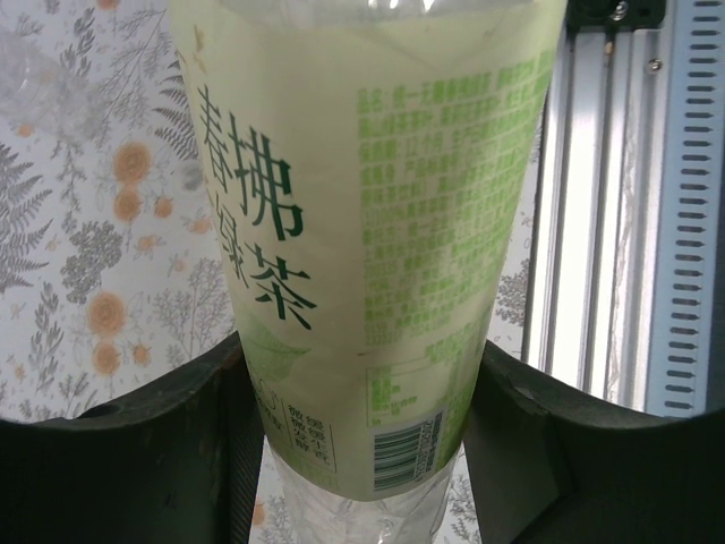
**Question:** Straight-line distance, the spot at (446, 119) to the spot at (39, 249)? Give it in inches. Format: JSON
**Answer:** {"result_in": 20.0}

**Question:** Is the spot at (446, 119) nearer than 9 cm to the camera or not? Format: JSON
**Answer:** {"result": true}

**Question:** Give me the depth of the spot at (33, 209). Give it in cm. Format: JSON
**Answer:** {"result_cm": 44.2}

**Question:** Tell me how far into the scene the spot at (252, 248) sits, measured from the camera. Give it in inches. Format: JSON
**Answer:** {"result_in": 2.6}

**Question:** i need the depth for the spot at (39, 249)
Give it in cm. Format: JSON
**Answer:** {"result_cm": 43.9}

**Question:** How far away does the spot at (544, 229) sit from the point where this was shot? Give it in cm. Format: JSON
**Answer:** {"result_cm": 35.5}

